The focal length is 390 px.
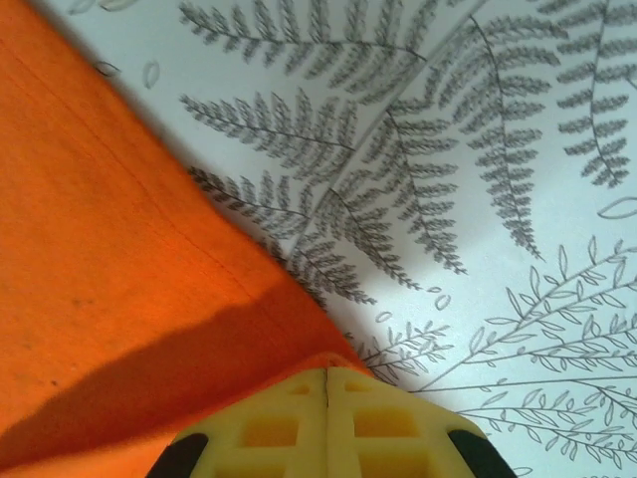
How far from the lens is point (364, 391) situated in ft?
0.26

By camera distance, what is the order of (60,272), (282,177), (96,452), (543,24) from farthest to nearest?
1. (96,452)
2. (60,272)
3. (282,177)
4. (543,24)

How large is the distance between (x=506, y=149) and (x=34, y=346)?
16.2 cm

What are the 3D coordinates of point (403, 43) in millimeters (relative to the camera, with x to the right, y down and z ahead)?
(18, -42, 82)

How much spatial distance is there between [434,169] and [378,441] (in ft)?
0.20

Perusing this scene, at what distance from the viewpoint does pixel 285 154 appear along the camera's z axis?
9.7cm

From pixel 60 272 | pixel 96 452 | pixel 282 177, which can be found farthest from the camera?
pixel 96 452

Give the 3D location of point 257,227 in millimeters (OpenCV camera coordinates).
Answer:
(-18, -3, 106)

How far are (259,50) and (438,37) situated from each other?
40 millimetres

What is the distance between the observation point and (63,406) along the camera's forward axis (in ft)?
0.48

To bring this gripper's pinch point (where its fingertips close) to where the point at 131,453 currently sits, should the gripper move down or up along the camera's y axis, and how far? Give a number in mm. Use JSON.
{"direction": "down", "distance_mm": 44}

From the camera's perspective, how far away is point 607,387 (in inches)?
4.16

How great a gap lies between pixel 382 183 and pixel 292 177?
23 millimetres

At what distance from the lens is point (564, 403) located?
11.0 cm

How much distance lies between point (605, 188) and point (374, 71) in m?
0.06

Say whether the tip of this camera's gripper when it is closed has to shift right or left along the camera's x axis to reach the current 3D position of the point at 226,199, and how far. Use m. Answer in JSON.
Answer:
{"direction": "left", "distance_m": 0.027}

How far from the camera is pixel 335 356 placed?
111 mm

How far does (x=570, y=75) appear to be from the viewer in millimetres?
79

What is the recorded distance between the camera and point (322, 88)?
0.09 meters

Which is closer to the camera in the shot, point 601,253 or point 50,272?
point 601,253

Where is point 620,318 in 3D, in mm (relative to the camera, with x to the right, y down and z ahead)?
(76, 20, 97)

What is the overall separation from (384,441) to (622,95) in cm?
8.2

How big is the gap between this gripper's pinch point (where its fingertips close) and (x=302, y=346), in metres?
0.02

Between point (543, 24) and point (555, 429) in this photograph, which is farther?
point (555, 429)

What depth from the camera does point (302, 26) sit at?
0.278 feet

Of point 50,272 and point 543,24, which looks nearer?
point 543,24

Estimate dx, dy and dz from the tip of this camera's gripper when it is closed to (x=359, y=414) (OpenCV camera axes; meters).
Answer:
(0.006, -0.004, -0.023)
